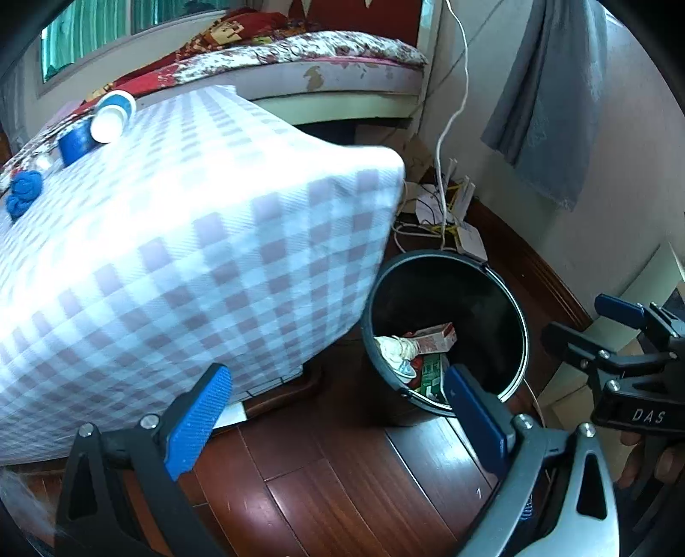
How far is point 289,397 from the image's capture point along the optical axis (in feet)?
1.270

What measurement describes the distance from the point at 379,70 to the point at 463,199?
0.491 meters

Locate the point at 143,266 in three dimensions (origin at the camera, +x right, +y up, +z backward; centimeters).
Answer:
(-8.9, 1.2, -9.8)

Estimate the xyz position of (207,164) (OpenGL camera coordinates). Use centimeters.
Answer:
(-6.7, 6.7, -11.3)

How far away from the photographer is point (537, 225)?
616 millimetres

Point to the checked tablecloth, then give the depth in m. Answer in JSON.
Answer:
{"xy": [192, 256], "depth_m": 0.111}

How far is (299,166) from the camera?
119mm

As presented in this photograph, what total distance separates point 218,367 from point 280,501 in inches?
16.14

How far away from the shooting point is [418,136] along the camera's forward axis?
89.2 centimetres

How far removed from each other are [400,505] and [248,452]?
290mm

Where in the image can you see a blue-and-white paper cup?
(111, 115)

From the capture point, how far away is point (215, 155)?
0.118m

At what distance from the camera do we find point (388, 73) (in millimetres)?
608

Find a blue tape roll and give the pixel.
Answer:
[77,143]

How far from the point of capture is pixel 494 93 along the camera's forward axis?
522mm

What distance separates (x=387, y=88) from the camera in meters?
0.653

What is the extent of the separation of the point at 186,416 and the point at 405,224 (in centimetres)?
78.5

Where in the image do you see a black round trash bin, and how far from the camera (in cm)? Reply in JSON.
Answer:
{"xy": [505, 295], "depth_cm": 32.8}

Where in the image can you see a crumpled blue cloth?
(23, 193)

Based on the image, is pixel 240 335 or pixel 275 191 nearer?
pixel 275 191

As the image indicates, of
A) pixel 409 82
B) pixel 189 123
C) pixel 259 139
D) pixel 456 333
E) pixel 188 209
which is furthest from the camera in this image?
pixel 409 82

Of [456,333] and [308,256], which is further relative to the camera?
[456,333]
